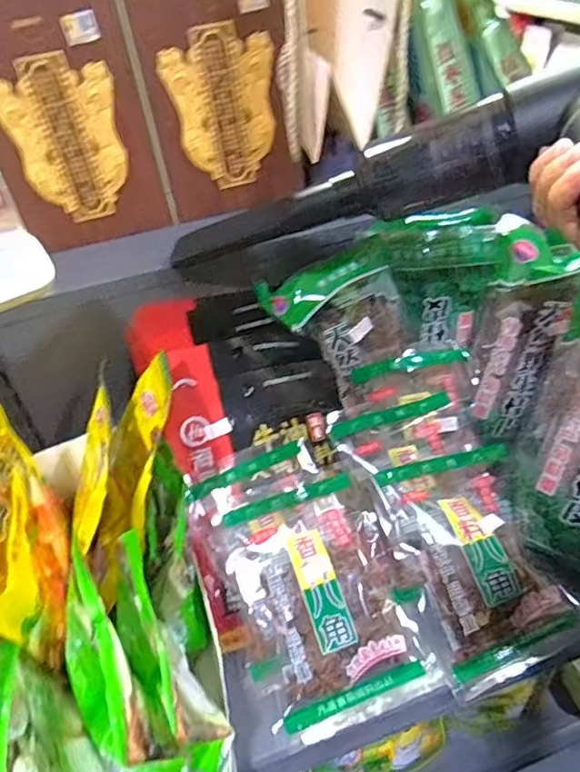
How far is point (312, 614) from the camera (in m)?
0.43
